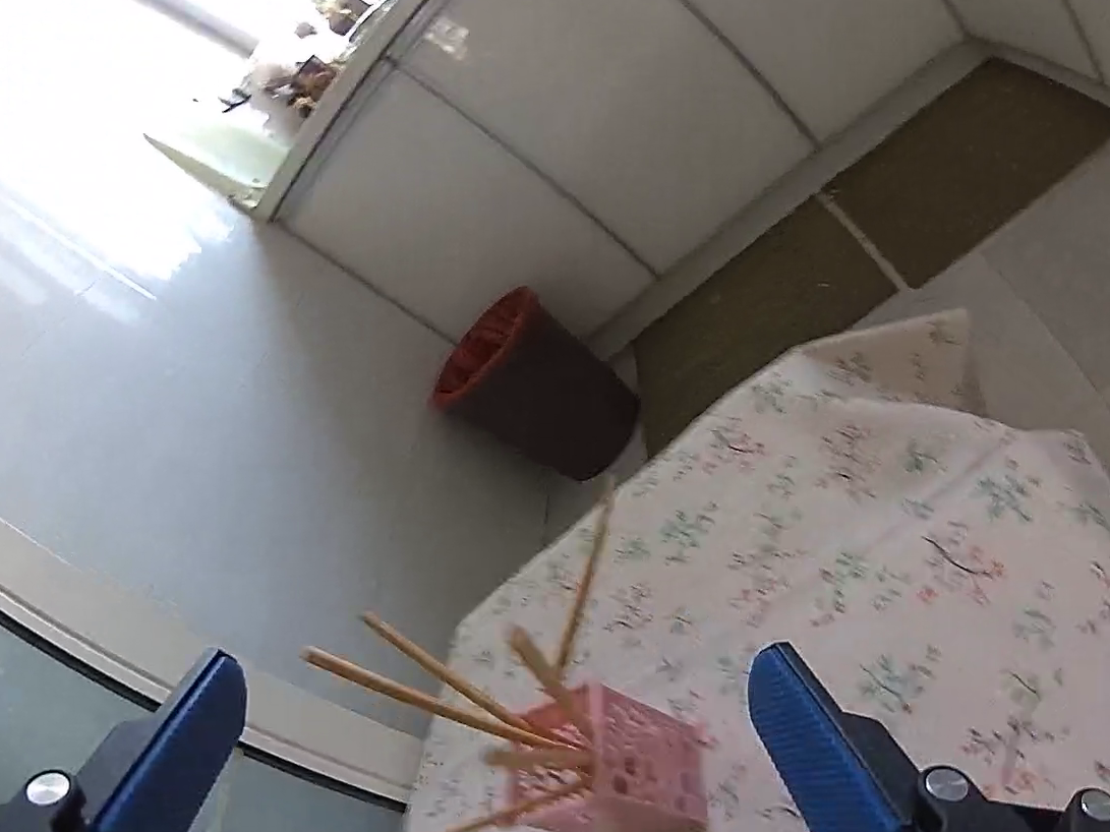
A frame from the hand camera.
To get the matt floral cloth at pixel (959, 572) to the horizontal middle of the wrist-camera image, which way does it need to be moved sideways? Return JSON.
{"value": "left"}
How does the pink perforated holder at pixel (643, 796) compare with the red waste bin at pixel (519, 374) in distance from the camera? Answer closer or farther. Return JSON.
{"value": "closer"}
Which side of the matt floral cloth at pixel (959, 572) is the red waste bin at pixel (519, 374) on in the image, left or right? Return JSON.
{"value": "left"}
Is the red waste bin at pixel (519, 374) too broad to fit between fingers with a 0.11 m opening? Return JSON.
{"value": true}
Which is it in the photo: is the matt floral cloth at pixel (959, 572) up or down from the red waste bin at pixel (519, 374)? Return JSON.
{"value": "down"}
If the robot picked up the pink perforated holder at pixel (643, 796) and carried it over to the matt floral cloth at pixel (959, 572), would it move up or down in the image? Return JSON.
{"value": "up"}
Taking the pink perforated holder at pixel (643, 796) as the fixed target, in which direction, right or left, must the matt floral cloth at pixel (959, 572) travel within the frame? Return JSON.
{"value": "left"}
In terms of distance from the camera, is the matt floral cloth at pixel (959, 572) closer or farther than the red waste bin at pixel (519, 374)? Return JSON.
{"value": "closer"}
